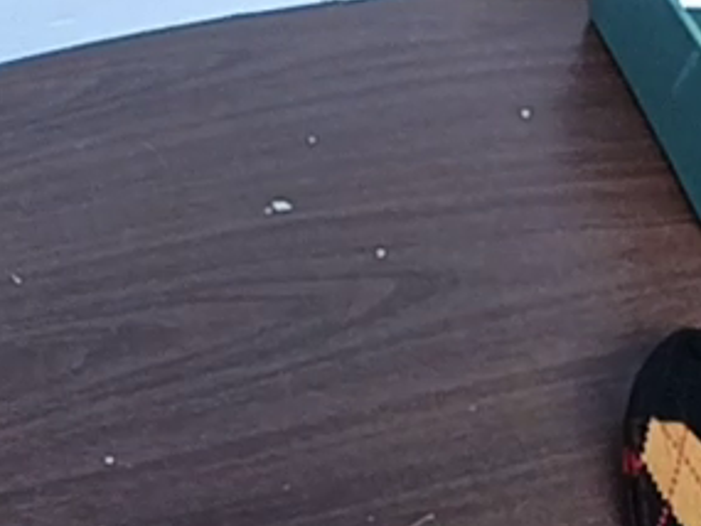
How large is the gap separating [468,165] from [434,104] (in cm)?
5.0

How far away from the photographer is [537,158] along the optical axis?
15.66 inches

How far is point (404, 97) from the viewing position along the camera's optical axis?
0.434 metres

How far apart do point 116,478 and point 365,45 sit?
283 mm

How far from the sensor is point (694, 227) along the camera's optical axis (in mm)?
364

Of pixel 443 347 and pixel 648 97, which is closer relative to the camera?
pixel 443 347

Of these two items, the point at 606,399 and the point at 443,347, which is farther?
the point at 443,347

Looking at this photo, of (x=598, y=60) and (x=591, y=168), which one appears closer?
(x=591, y=168)

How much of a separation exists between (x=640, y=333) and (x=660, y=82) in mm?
138

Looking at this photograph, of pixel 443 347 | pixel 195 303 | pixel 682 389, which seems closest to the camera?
pixel 682 389

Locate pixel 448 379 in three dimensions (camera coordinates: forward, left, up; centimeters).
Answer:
(31.6, -3.8, -4.5)

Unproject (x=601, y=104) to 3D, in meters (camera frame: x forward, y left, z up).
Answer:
(0.426, -0.133, 0.087)

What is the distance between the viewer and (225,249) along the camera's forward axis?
36.7cm

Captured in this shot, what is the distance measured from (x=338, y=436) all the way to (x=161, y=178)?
17.0cm

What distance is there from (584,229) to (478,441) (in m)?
0.121

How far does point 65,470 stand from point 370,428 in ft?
0.390

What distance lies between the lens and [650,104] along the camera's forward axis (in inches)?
15.91

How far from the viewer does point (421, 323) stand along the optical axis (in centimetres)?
33.4

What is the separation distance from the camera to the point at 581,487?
282mm

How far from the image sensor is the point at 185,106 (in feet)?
1.437

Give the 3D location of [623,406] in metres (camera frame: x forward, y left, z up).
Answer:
(0.303, -0.105, -0.055)

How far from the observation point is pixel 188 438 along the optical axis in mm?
305

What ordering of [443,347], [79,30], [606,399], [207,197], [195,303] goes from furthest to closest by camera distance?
[79,30], [207,197], [195,303], [443,347], [606,399]
